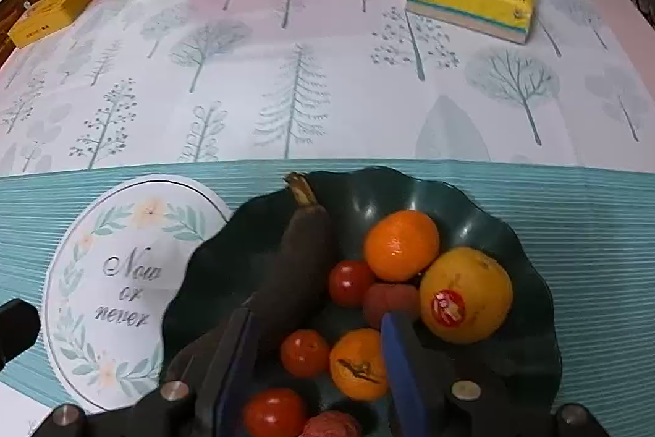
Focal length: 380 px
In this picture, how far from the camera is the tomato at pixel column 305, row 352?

It's about 19.2 cm away.

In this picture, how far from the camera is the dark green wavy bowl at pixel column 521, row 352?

It's about 18.2 cm away.

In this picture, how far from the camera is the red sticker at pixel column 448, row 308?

It's about 17.4 cm away.

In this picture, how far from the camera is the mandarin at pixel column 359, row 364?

It's about 17.7 cm away.

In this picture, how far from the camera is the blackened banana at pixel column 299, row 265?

It's about 21.3 cm away.

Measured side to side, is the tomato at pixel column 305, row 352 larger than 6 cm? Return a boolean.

false

